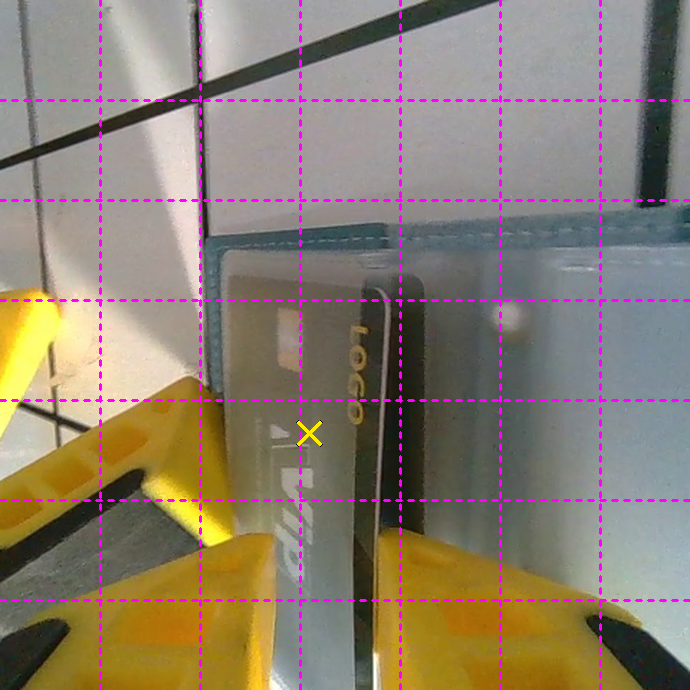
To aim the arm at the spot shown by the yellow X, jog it 0.1 inches to the left and 0.5 inches up.
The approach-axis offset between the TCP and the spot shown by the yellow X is 0.7 inches.
